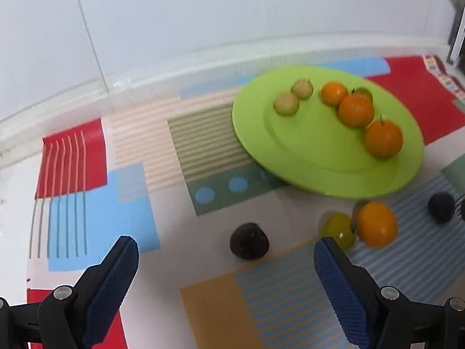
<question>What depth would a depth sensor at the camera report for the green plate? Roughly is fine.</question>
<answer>The estimated depth of the green plate from the camera is 25 cm.</answer>
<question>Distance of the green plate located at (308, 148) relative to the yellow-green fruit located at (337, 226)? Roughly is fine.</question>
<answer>The distance of the yellow-green fruit located at (337, 226) from the green plate located at (308, 148) is about 10 cm.</answer>
